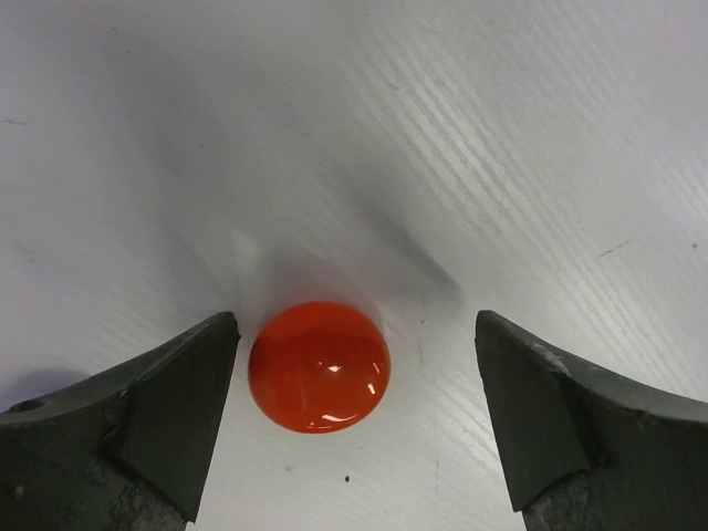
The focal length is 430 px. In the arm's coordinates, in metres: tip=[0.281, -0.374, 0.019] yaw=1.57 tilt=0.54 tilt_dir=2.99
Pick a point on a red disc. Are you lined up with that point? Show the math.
Red disc: at (319, 366)
Where the gripper would land: (353, 320)
Gap right in the image ≈ -0.012 m
Gap up in the image ≈ -0.009 m
Image right, in the arm's axes = (cos(yaw), sin(yaw)) = (cos(1.57), sin(1.57)) = (0.001, 1.000)
Image up, in the arm's axes = (-sin(yaw), cos(yaw)) = (-1.000, 0.001)
Move = gap right * image right + gap up * image up = -0.012 * (0.001, 1.000) + (-0.009) * (-1.000, 0.001) = (0.009, -0.012) m
Goal = tip + move = (0.281, -0.374) + (0.009, -0.012) = (0.290, -0.386) m
Distance to move = sqrt(0.009^2 + (-0.012)^2) = 0.015 m
Lined up (within 0.02 m)? 0.015 < 0.02, so yes
